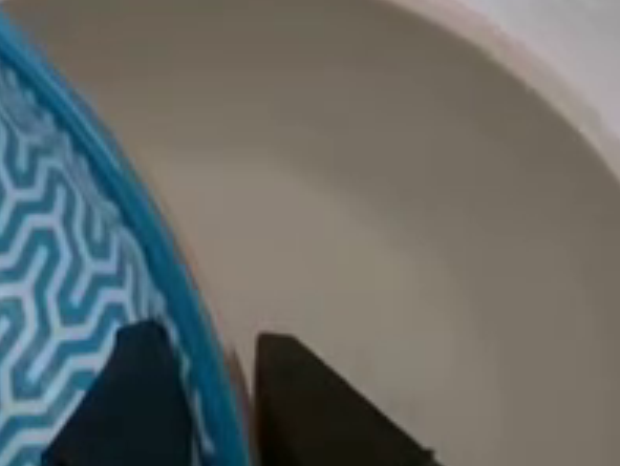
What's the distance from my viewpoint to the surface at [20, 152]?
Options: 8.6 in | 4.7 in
4.7 in
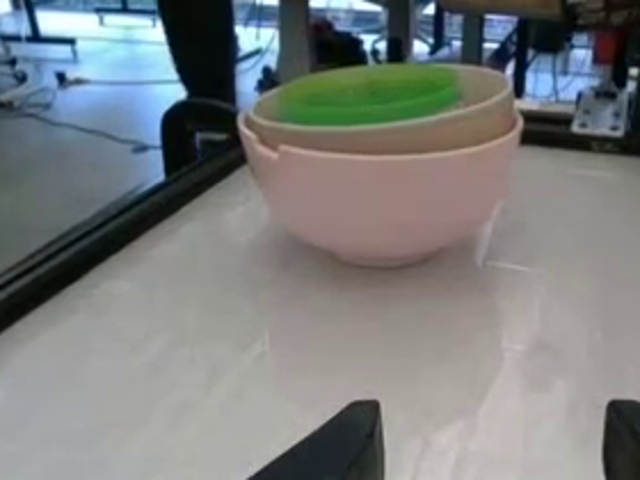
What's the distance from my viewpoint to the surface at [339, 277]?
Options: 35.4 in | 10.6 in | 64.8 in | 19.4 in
19.4 in
